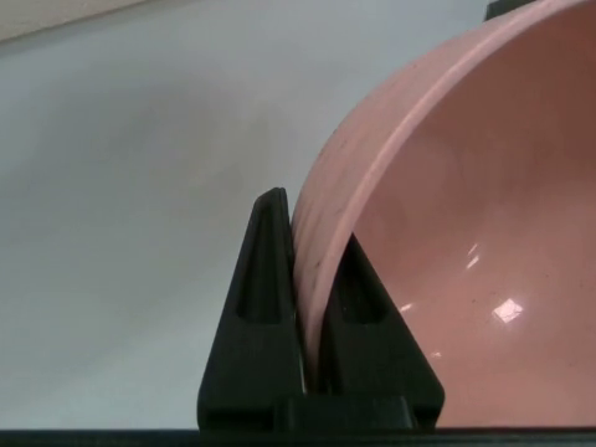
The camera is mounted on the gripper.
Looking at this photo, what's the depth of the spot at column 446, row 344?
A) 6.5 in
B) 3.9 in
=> A)
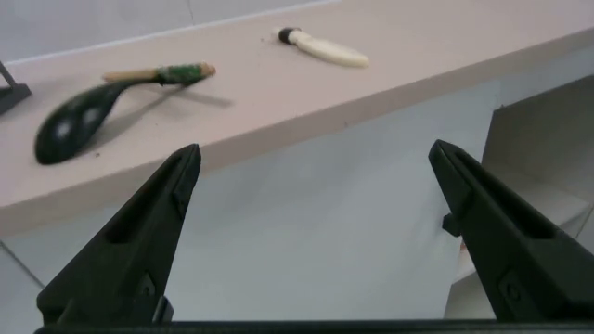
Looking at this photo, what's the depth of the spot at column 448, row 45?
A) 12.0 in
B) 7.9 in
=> A)
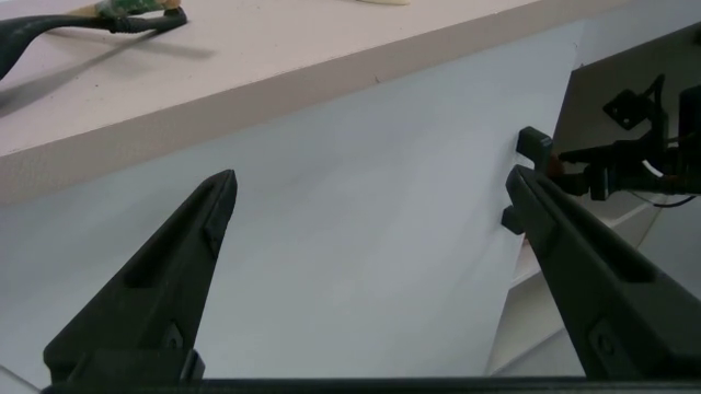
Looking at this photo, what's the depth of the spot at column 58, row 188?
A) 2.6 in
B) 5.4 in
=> B)
